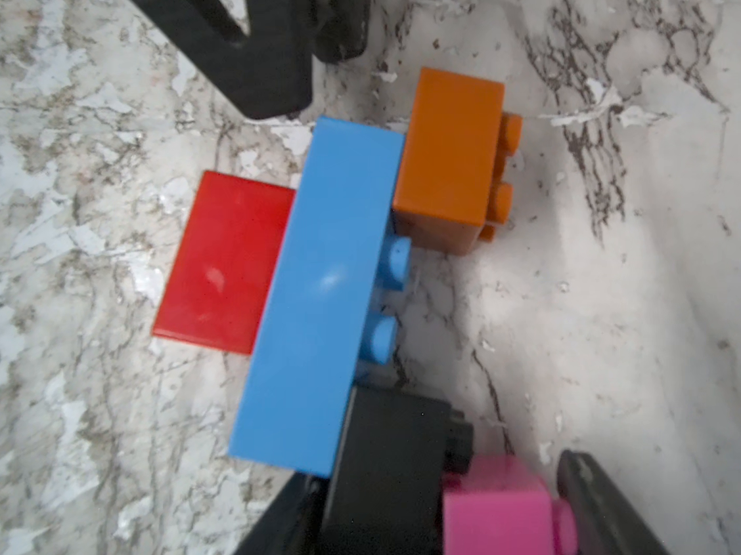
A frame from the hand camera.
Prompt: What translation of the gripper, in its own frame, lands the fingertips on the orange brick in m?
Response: right: 0.003m, then up: 0.054m, then forward: 0.022m

